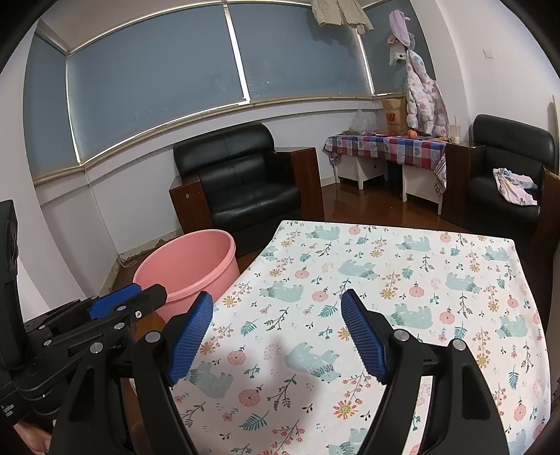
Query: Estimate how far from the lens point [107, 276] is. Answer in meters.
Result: 1.32 m.
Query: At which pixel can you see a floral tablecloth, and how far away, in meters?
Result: [402, 286], 0.27 m
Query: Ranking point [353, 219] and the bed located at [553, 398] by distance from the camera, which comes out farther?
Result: No bed in view.
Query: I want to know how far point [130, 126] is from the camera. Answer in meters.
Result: 1.29 m.
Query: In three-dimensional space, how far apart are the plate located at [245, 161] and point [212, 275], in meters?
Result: Not in view.
